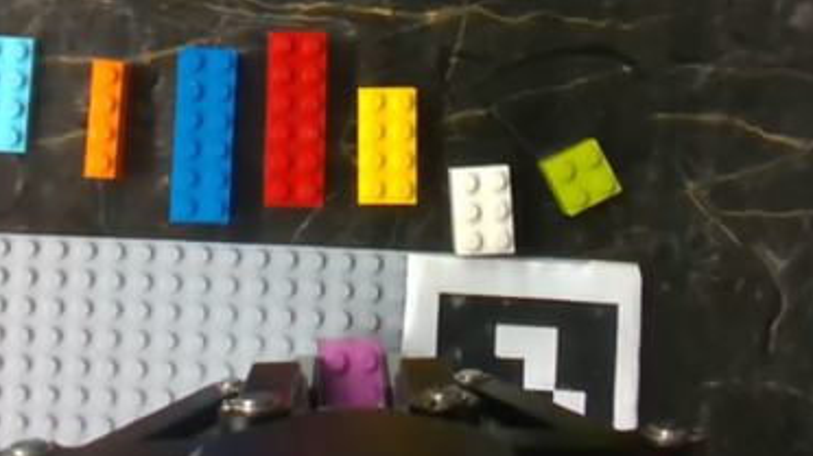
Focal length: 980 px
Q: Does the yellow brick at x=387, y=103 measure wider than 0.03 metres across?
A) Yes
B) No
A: B) No
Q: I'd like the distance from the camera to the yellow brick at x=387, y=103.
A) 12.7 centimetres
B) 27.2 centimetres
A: B) 27.2 centimetres
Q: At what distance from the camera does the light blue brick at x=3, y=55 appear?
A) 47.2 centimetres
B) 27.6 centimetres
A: B) 27.6 centimetres
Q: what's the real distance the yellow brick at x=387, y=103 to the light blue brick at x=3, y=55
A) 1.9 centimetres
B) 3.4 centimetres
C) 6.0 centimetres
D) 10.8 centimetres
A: D) 10.8 centimetres
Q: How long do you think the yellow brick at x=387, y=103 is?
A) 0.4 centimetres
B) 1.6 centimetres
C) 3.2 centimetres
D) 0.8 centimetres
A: C) 3.2 centimetres
